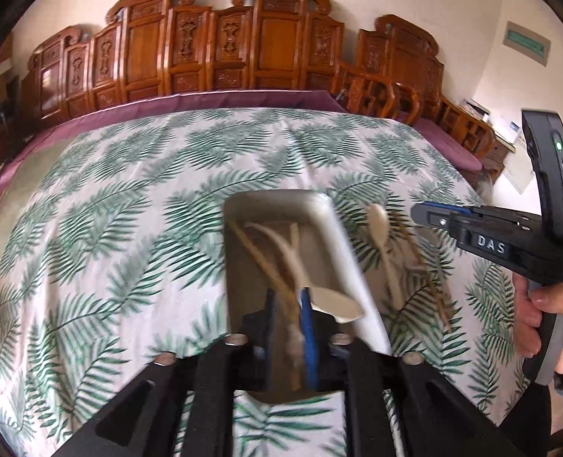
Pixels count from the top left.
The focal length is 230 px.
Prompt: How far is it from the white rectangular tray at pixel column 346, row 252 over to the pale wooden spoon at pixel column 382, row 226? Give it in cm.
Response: About 11.6 centimetres.

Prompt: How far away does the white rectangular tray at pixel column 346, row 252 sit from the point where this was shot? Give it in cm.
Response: Roughly 22.1 centimetres from the viewpoint.

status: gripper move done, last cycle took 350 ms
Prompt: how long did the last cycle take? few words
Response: 350 ms

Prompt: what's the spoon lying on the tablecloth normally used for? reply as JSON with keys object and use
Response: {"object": "spoon", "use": "stirring or serving food"}

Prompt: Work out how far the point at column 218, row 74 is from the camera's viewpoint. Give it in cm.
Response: The camera is 95.8 centimetres from the point at column 218, row 74.

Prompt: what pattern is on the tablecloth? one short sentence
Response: It has green fern or palm-like leaves printed on a white background.

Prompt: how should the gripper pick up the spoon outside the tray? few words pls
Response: Pinch it gently by the handle.

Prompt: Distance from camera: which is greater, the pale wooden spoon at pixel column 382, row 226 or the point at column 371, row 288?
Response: The pale wooden spoon at pixel column 382, row 226 is further away.

